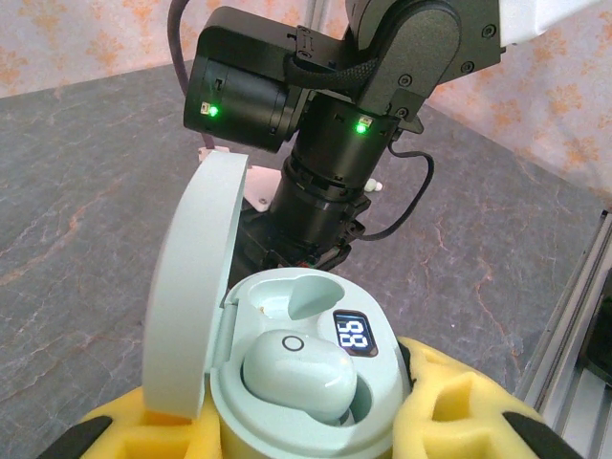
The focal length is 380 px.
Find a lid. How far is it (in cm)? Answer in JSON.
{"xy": [191, 287], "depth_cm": 5.8}
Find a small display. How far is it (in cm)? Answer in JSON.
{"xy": [352, 335], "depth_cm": 8.4}
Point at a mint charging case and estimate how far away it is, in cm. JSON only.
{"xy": [287, 429], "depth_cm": 6.3}
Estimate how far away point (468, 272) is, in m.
0.446
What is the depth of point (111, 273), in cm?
35.8
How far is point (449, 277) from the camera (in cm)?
43.5
